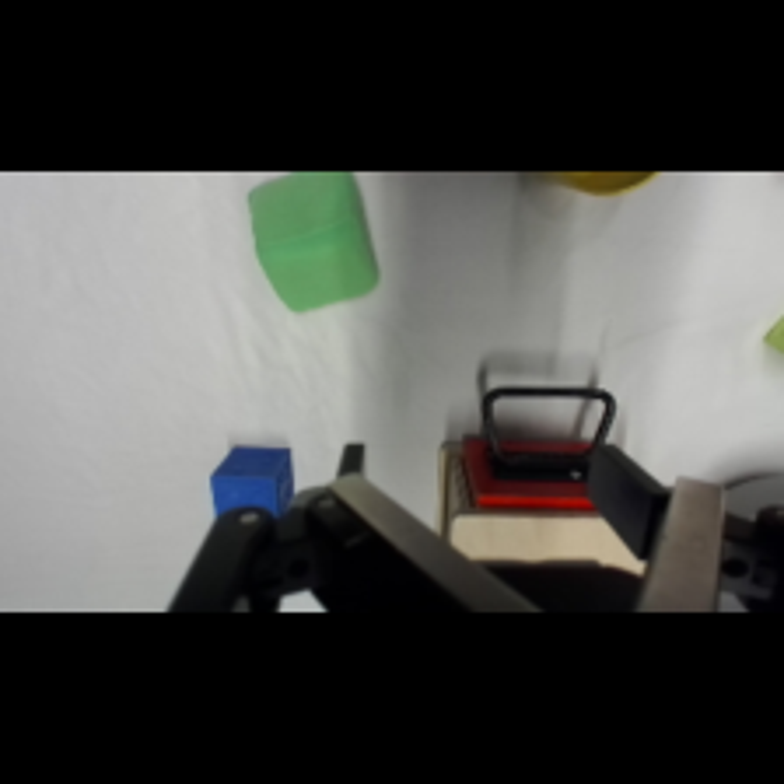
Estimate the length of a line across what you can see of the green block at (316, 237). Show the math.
Actual span: about 8.0 cm
Endpoints: (256, 253), (364, 226)
Span in pixels = sqrt((364 - 256)^2 + (253 - 226)^2) = 111 px
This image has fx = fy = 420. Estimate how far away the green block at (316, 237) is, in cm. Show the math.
Distance from the camera = focal length * actual span / span in pixels = 420 * 8.0 / 111 = 30.3 cm
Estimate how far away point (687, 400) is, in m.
0.380
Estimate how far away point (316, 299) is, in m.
0.344
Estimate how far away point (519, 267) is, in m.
0.344
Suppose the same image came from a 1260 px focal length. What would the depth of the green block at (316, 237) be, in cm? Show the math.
Distance from the camera = focal length * actual span / span in pixels = 1260 * 8.0 / 111 = 90.8 cm
